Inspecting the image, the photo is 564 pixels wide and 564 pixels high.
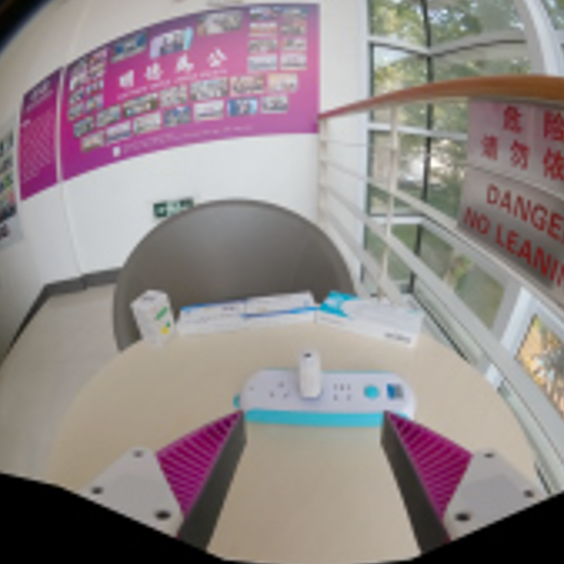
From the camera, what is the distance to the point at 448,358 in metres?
0.352

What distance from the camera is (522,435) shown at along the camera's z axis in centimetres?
21.7

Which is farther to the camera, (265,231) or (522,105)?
(265,231)

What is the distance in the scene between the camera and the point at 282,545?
0.171 metres

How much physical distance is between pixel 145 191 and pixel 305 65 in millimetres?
1533

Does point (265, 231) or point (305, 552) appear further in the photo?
point (265, 231)

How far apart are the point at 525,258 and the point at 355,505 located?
449 millimetres

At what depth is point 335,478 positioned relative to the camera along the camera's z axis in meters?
0.229

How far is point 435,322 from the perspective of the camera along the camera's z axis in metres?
2.361

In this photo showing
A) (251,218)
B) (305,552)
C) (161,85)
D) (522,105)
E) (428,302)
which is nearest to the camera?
(305,552)

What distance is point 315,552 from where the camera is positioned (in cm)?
16.3

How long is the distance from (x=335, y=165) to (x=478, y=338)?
1422 millimetres

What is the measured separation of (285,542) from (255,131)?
7.211 ft

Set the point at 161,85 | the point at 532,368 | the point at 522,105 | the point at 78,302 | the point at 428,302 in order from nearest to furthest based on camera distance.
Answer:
1. the point at 522,105
2. the point at 532,368
3. the point at 161,85
4. the point at 78,302
5. the point at 428,302

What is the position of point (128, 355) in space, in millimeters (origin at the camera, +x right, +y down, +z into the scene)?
(-246, 108, 404)

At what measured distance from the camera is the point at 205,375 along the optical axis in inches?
14.36

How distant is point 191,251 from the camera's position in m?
1.036

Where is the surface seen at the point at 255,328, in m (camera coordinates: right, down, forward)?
(-0.042, 0.071, 0.447)

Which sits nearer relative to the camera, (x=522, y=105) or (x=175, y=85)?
(x=522, y=105)

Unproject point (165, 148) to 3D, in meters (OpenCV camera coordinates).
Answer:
(-0.903, -1.012, 1.911)

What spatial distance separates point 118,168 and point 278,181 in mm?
1315

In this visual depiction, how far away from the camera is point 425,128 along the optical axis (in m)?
2.012

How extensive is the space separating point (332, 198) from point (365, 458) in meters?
2.266
